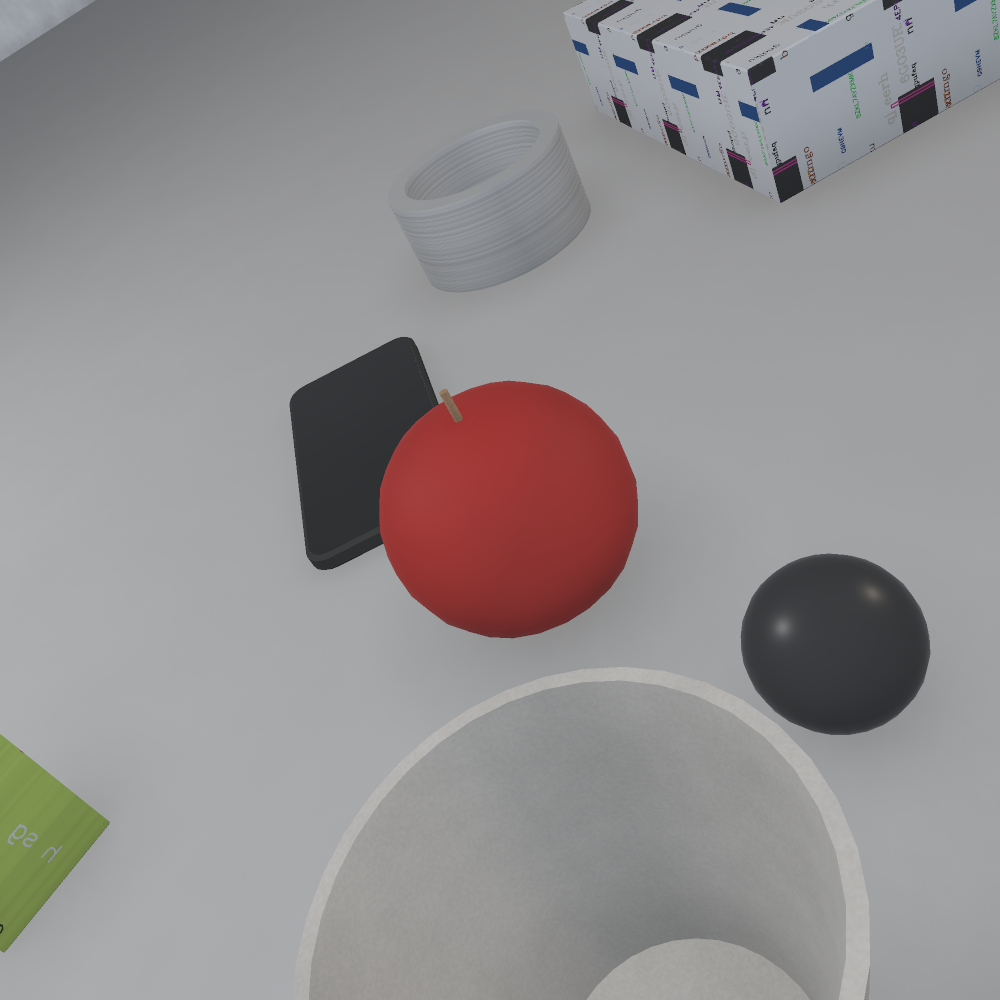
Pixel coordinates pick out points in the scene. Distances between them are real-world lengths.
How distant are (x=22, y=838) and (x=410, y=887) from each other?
7.00 inches

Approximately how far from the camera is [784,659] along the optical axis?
219 mm

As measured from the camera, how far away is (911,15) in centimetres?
40.9

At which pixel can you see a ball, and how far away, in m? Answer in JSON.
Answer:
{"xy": [835, 644], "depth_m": 0.213}

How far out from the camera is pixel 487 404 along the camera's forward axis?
27.7cm

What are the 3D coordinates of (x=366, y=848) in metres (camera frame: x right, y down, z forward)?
(-0.024, 0.063, 0.175)

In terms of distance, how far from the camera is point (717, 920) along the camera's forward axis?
207 mm

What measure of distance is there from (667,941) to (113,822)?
0.643 feet

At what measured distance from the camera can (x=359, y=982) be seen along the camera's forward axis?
16.7cm

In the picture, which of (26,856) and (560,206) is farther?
(560,206)

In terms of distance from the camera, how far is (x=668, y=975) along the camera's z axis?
0.211 metres

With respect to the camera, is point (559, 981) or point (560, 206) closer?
point (559, 981)

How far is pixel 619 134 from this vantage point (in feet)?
1.872

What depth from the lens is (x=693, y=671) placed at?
0.271 metres

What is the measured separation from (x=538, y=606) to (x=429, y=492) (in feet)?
0.143

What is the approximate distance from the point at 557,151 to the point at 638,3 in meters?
0.119

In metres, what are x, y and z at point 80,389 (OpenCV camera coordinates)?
(-0.270, -0.071, 0.627)

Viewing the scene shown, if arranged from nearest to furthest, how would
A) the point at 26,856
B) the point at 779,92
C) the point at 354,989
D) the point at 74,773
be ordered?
the point at 354,989 < the point at 26,856 < the point at 74,773 < the point at 779,92
